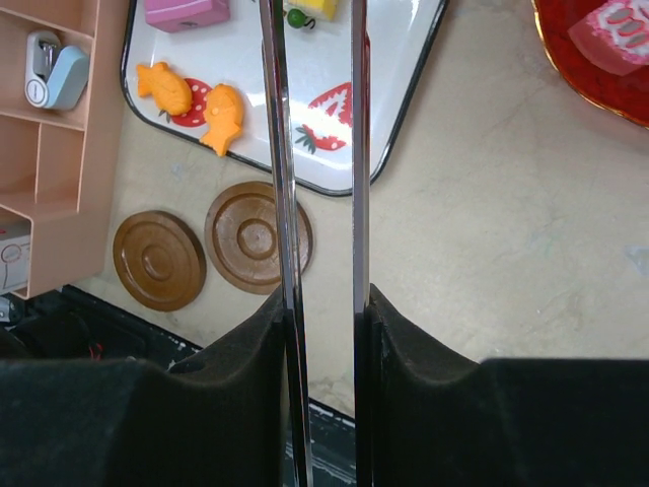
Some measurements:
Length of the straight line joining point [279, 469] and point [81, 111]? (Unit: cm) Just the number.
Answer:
41.7
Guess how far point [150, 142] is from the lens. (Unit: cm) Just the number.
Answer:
39.8
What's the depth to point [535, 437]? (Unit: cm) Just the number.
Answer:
3.0
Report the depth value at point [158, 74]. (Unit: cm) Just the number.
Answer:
35.6
